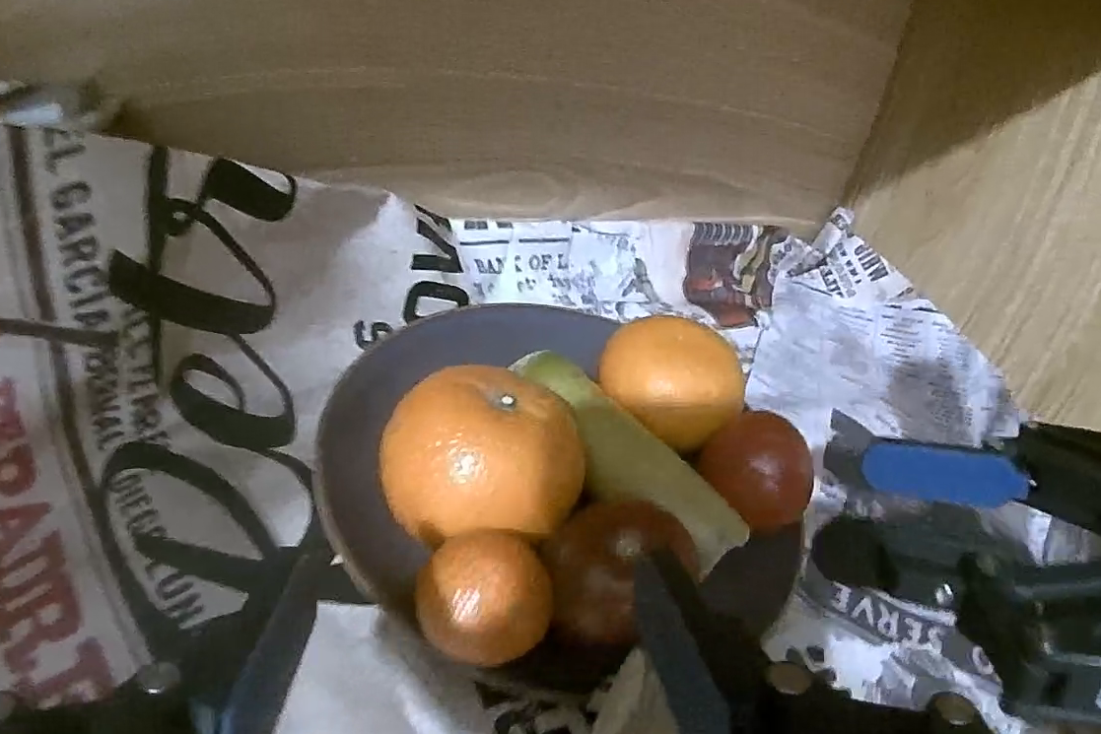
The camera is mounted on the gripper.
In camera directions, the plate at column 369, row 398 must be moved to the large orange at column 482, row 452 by 4.4 centimeters right, 1.6 centimeters down and 6.3 centimeters back.
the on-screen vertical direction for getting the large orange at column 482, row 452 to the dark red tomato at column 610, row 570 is down
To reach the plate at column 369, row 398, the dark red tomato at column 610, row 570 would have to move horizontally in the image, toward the left.
